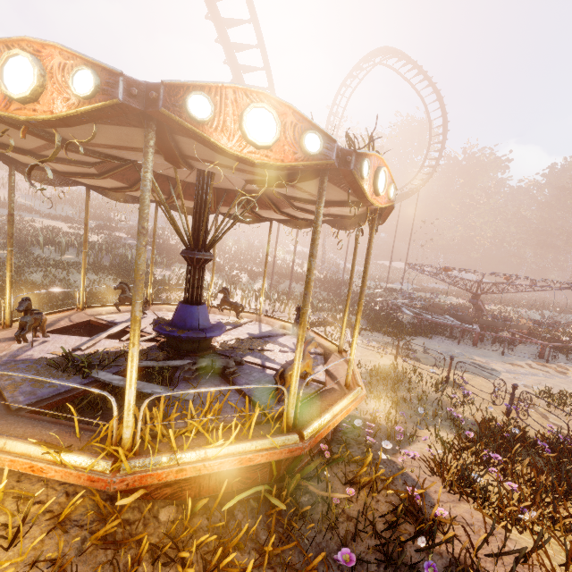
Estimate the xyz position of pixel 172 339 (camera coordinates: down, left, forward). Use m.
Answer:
(1.15, 2.47, 6.19)

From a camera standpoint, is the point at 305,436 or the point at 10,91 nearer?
the point at 10,91

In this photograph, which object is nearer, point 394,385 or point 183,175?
point 183,175

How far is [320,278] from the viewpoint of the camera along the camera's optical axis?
3055 cm

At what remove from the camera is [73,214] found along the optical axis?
106 ft

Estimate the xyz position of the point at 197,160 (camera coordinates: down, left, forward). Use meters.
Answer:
(-1.61, 1.13, 3.66)

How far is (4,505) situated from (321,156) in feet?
15.4

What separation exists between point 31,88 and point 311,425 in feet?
14.9

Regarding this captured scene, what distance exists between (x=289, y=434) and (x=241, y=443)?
62 cm

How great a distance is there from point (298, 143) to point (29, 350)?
19.9ft

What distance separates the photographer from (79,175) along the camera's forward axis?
19.1ft

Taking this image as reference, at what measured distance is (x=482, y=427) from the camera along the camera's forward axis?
6746mm

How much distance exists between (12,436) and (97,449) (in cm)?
101

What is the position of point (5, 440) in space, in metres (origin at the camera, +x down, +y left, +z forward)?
(1.57, 2.86, 2.92)

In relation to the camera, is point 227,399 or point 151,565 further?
point 227,399

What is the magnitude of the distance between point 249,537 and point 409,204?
79.8m

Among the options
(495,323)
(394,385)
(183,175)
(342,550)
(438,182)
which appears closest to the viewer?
(342,550)

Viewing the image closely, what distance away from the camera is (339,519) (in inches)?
150

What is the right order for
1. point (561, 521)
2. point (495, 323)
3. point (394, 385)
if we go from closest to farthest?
point (561, 521), point (394, 385), point (495, 323)

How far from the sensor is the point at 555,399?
9.21m

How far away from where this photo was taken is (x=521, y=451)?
5910 millimetres

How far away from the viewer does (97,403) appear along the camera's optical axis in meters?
5.16

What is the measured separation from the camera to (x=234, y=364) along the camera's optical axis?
531cm
